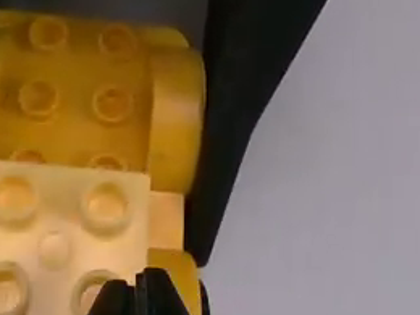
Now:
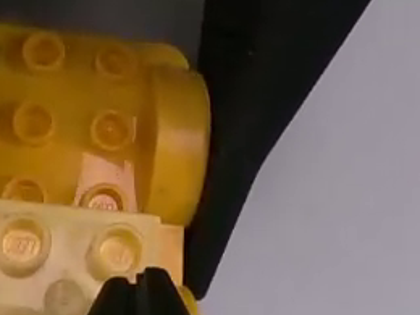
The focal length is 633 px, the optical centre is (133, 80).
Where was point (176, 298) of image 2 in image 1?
on the gripper
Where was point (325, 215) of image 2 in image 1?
[323, 191]
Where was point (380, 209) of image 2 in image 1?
[379, 187]
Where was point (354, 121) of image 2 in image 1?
[354, 104]
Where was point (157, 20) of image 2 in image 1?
[162, 10]
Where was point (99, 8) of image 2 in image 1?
[108, 0]
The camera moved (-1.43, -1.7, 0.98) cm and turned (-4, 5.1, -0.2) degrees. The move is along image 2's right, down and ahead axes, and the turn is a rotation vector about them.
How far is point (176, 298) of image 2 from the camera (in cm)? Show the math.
Match in image 1: it moves with the camera, so can't triangulate
Depth ~ 8.3 cm
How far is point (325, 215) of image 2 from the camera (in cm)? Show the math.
Match in image 1: (323, 191)
Lens distortion: small
Corrected for the turn = (323, 191) rotated by (4, -5.1, 0.2) degrees = (261, 145)
Disparity in y = 145 - 215 = -70 px
Pixels from centre = 145 - 80 = 65 px
Depth = (focal length * move down - pixels from centre * move ahead) / disparity = (633 * (-1.7) - 65 * 0.98) / (-70) = (-1076.1 - 63.7) / (-70) = -1139.8 / (-70) = 16.3 cm
